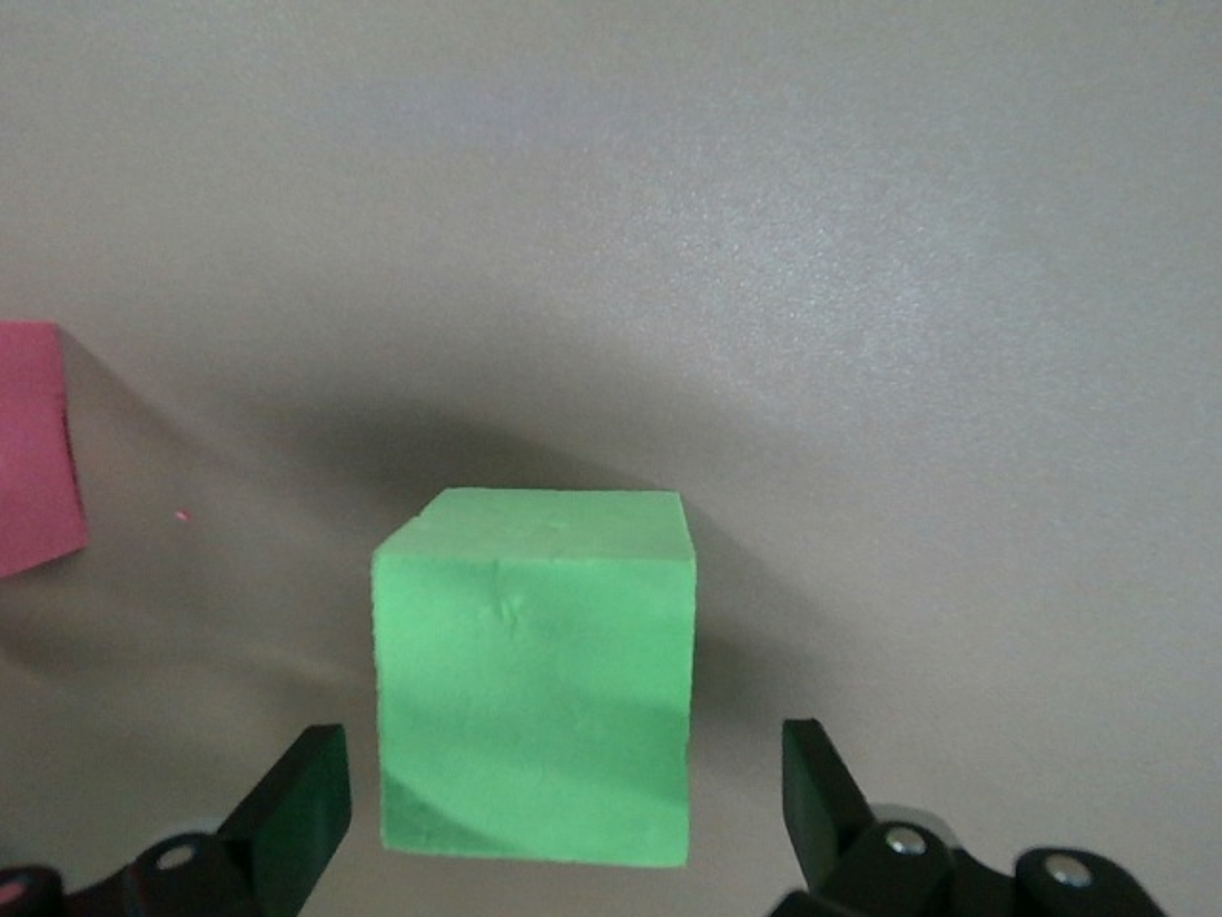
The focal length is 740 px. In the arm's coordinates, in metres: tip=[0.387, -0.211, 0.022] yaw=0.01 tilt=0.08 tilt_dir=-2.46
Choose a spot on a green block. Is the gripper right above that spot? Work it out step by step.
Green block: pixel (533, 673)
Going straight down, the gripper lands at: (567, 730)
Offset right in the image ≈ -0.001 m
Offset up in the image ≈ 0.029 m
Image right, in the arm's axes = (cos(yaw), sin(yaw)) = (cos(0.01), sin(0.01)) = (1.000, 0.010)
Image up, in the arm's axes = (-sin(yaw), cos(yaw)) = (-0.010, 1.000)
Move = offset right × image right + offset up × image up = -0.001 × (1.000, 0.010) + 0.029 × (-0.010, 1.000) = (-0.001, 0.029) m
Target = tip + move = (0.387, -0.211) + (-0.001, 0.029) = (0.386, -0.182) m
Length of the move = √((-0.001)² + 0.029²) = 0.029 m
Lined up (within 0.02 m)? 0.029 ≥ 0.02, so no
